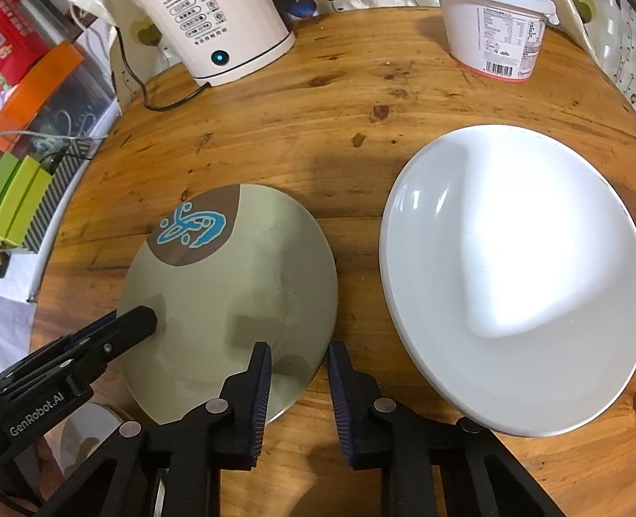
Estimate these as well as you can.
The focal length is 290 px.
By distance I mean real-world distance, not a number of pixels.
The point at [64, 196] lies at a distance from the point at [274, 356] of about 19 inches.
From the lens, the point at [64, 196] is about 14 inches away.
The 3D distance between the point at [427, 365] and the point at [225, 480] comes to 5 inches.
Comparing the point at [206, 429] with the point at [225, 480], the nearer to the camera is the point at [206, 429].
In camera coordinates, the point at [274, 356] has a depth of 5 inches.
